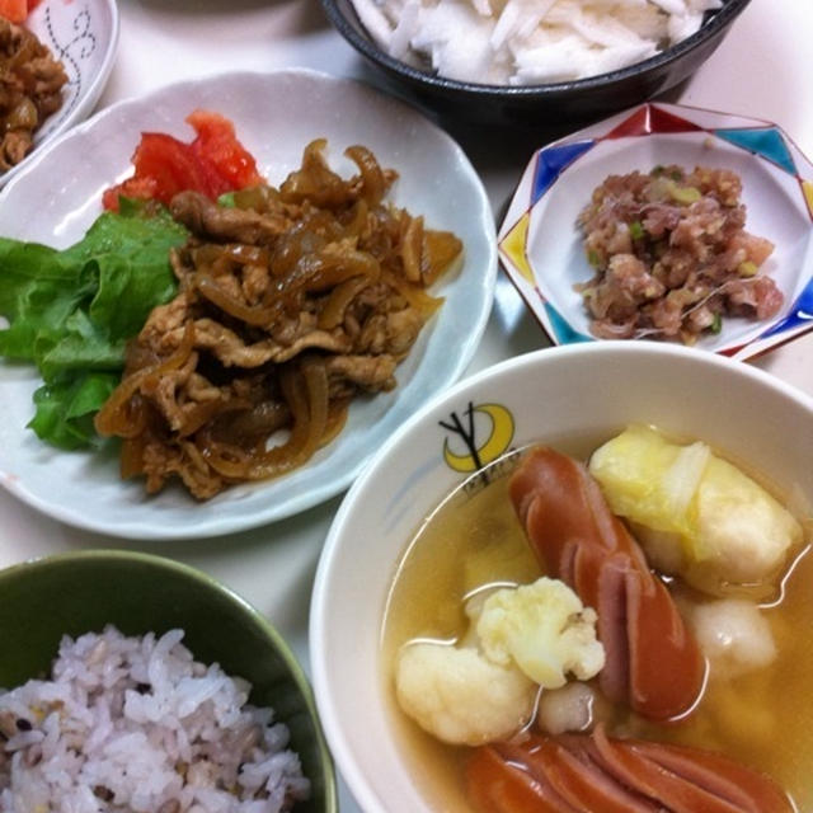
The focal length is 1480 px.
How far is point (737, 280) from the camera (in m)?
0.47
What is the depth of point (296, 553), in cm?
46.9
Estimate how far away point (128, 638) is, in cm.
44.2
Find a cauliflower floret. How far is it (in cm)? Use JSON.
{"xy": [461, 694], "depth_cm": 40.2}
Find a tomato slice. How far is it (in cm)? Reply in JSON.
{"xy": [188, 163], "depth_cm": 53.1}
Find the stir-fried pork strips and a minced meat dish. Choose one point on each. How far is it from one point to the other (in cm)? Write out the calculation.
Stir-fried pork strips: at (275, 324), depth ≈ 48.1 cm
Minced meat dish: at (672, 255), depth ≈ 48.2 cm
Gap across the image ≈ 13.1 cm
Depth gap = 48.2 − 48.1 = 0.1 cm
Distance = √(gap across the image² + depth gap²) = √(13.1² + 0.1²) = 13.1 cm
